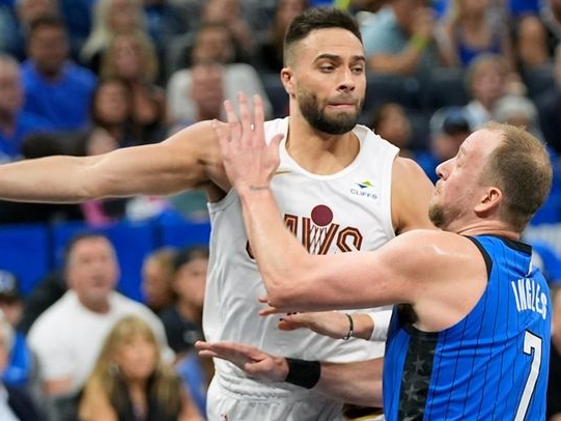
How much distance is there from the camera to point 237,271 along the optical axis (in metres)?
11.4

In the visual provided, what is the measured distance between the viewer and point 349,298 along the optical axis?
9.53 metres

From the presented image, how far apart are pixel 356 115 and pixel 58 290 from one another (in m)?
8.96

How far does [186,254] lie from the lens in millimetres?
19493

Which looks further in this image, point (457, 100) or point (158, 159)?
point (457, 100)

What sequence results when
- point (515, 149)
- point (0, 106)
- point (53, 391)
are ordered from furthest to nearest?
point (0, 106) → point (53, 391) → point (515, 149)

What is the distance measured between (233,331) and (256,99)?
1677mm

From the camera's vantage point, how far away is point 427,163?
2294 centimetres

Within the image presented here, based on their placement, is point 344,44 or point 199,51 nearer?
point 344,44

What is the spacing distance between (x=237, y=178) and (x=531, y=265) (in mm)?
1088

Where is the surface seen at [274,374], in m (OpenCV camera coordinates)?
(-0.02, 0.63, 11.01)

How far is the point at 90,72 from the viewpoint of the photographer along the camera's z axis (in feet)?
84.4

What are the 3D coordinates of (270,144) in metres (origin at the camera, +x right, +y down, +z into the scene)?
(-0.04, -0.24, 10.37)

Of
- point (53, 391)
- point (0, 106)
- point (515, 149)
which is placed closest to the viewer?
point (515, 149)

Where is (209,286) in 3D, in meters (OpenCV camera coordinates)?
(-0.29, 0.31, 11.79)

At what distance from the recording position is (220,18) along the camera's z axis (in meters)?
26.4

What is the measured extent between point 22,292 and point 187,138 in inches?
371

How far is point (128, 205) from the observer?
2197cm

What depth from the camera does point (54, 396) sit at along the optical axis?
18481 millimetres

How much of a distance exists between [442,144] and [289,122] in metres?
11.3

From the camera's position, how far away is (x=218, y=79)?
915 inches

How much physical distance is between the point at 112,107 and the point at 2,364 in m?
5.96

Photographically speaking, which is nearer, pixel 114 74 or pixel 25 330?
pixel 25 330
